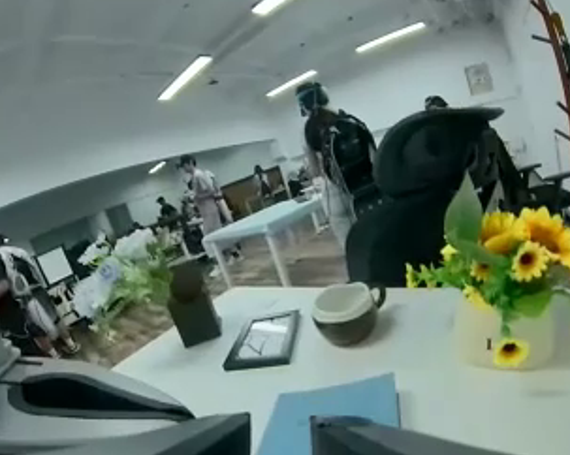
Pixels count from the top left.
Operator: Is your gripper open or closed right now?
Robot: It is open, with a gap between the two jaws.
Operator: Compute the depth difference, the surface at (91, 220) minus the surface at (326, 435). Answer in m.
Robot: 4.139 meters farther.
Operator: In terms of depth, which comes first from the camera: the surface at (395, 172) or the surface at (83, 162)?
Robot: The surface at (395, 172) is nearer the lens.
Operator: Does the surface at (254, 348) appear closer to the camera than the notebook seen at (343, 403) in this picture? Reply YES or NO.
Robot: NO
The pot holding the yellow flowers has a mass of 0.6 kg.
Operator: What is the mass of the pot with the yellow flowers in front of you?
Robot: 0.6 kg
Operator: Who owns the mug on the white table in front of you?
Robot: I can't tell who owns the mug from this photo.
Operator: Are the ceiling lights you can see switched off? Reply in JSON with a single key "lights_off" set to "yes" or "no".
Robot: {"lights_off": "no"}
